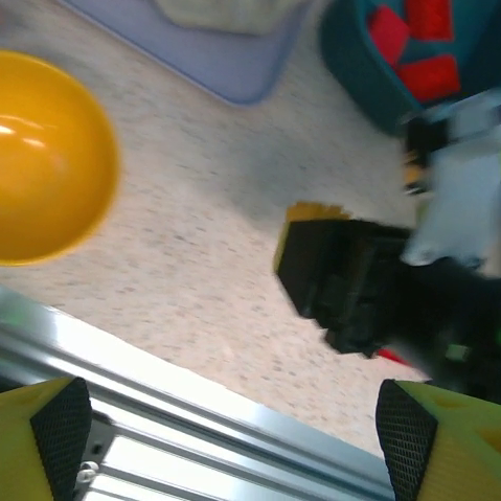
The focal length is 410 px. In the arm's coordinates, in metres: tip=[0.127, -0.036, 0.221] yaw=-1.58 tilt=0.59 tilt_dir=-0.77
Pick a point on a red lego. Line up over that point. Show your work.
Red lego: pixel (389, 31)
Spot straight below the gripper: (109, 282)
Offset right in the picture ≈ 0.219 m
Offset up in the picture ≈ 0.200 m
Picture right, in the arm's axes = (cos(yaw), sin(yaw)) = (cos(-1.58), sin(-1.58)) = (-0.009, -1.000)
Picture up, in the arm's axes = (-sin(yaw), cos(yaw)) = (1.000, -0.009)
Move = offset right × picture right + offset up × picture up = 0.219 × (-0.009, -1.000) + 0.200 × (1.000, -0.009) = (0.198, -0.221) m
Target = tip + move = (0.127, -0.036) + (0.198, -0.221) = (0.325, -0.257) m
Length of the move = √(0.198² + (-0.221)²) = 0.297 m
Lined up before the move (within 0.02 m)? 0.297 ≥ 0.02, so no
